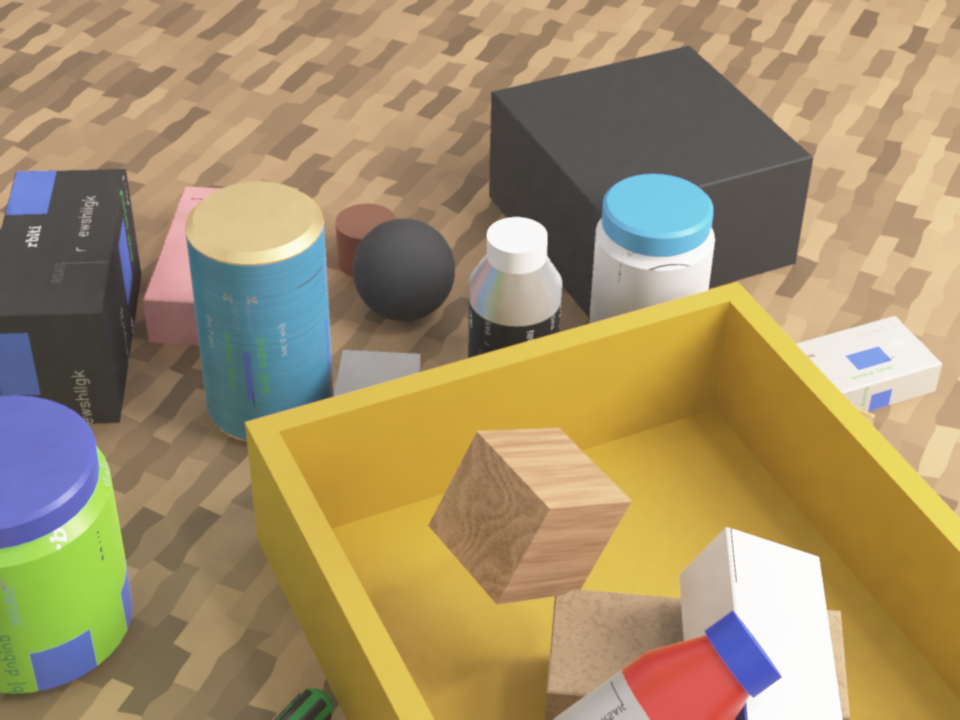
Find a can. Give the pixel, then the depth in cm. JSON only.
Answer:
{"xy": [259, 302], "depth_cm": 79.2}

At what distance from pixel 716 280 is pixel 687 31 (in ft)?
0.978

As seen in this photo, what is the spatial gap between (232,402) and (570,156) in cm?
23.7

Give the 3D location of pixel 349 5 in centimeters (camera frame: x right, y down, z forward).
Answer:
(-9.4, -25.7, 121.2)

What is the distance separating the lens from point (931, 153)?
3.519ft

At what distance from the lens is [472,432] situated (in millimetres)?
809

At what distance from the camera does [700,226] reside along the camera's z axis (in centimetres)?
83.9

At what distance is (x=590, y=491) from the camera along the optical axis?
0.692 metres

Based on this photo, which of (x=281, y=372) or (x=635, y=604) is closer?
(x=635, y=604)

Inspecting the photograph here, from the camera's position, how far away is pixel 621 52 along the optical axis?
1.165 metres

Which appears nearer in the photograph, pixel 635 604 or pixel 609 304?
pixel 635 604

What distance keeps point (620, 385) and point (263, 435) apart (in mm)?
188

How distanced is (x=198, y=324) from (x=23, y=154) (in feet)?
0.980

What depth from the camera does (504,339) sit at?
33.37 inches

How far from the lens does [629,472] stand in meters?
0.840

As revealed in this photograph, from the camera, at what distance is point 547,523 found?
67.1 centimetres

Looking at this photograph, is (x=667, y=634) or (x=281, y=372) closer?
(x=667, y=634)

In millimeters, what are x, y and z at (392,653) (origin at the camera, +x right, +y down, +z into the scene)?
(-34, 115, 657)
